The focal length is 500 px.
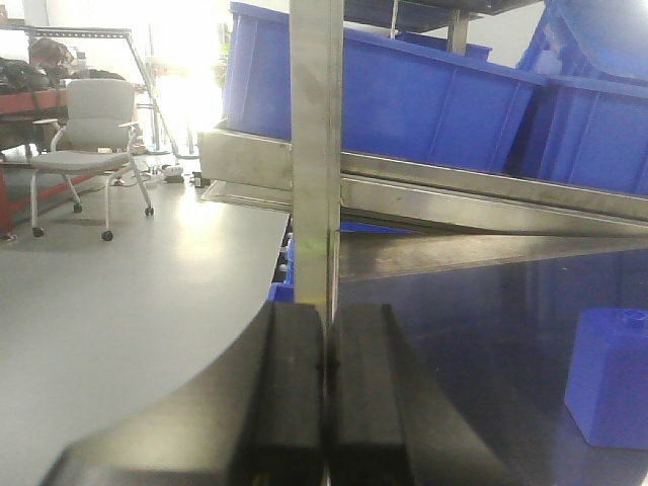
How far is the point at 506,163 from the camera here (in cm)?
78.6

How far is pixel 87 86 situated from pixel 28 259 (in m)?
1.017

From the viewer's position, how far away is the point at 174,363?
1.567 metres

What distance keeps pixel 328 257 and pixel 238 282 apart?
1507mm

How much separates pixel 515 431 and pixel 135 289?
1.939 metres

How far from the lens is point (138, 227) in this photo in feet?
9.079

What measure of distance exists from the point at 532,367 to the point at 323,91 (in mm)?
378

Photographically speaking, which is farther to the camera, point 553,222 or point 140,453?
point 553,222

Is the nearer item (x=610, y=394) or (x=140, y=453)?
(x=140, y=453)

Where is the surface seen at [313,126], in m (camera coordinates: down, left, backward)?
(-0.118, -0.002, -0.612)

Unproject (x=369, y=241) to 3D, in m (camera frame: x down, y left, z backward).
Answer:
(0.024, -0.072, -0.633)

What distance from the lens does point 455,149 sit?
2.473ft

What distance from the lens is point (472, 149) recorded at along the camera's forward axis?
0.757m

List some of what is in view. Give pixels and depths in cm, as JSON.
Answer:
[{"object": "office chair", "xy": [91, 141], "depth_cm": 271.7}, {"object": "blue block", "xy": [614, 379], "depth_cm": 28.2}]

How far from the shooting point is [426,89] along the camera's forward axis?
2.373ft

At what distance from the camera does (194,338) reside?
1698 millimetres

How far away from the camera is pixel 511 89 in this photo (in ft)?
2.401

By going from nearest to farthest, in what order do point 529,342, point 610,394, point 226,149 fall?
point 610,394
point 529,342
point 226,149
